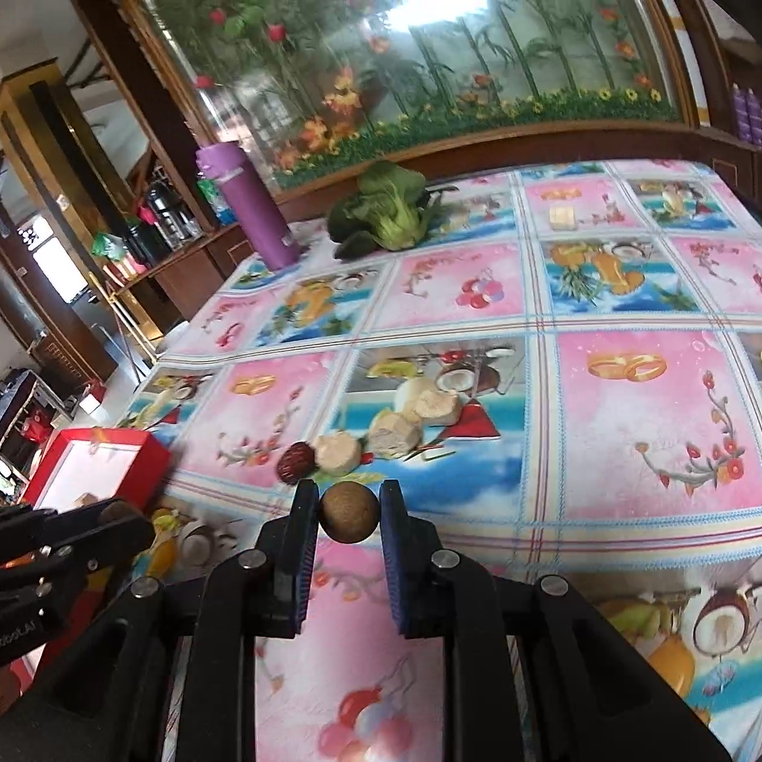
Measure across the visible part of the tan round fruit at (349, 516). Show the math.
Physical size ≈ 2.1 cm
Endpoints: (349, 481), (349, 544)
Size in pixels = 544 − 481 = 63 px
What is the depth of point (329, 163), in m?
1.134
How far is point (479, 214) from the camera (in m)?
0.378
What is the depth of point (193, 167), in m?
1.277
